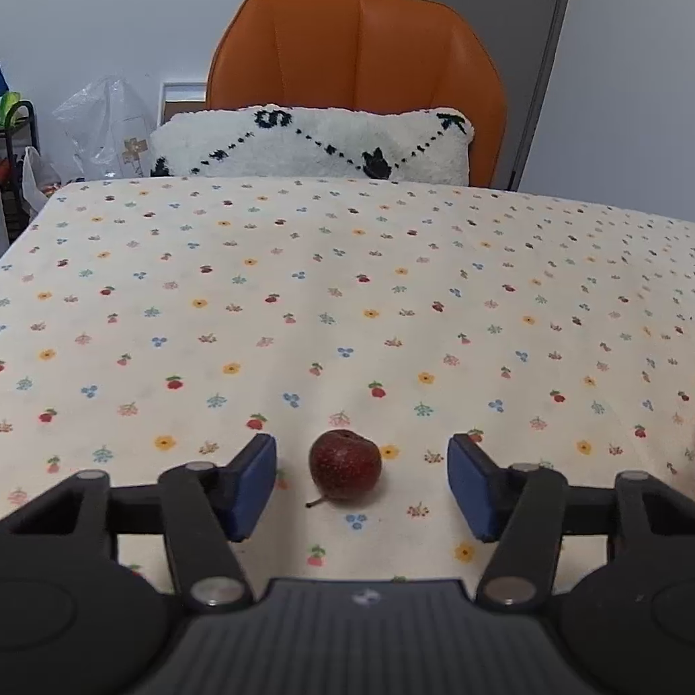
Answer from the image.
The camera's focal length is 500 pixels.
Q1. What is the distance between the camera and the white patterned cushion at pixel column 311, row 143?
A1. 64.5 centimetres.

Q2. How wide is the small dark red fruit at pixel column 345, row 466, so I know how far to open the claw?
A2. 2.5 centimetres.

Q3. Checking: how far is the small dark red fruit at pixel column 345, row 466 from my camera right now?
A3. 16.0 centimetres.

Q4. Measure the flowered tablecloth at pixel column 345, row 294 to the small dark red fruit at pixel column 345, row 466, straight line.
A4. 12.6 centimetres.

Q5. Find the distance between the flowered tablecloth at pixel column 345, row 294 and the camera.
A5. 26.9 centimetres.

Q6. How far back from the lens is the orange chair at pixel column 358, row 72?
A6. 76.1 centimetres.

